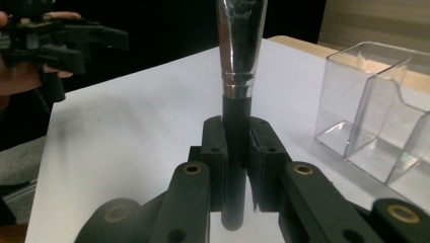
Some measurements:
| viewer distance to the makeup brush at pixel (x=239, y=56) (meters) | 0.069 |
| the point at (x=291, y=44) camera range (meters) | 0.562 |
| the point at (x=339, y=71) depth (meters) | 0.195 |
